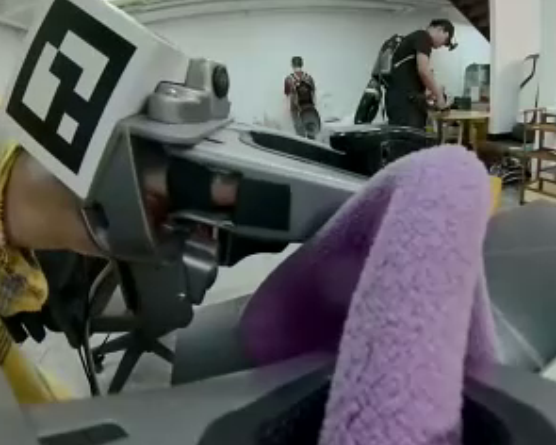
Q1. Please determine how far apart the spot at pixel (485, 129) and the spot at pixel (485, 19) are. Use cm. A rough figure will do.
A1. Close to 226 cm.

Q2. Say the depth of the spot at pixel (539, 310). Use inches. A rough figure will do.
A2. Depth: 6 in.

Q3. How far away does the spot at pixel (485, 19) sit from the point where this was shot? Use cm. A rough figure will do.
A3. 299 cm from the camera.

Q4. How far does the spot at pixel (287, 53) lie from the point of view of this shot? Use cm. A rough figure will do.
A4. 442 cm.

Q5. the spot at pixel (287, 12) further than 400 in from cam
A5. nope

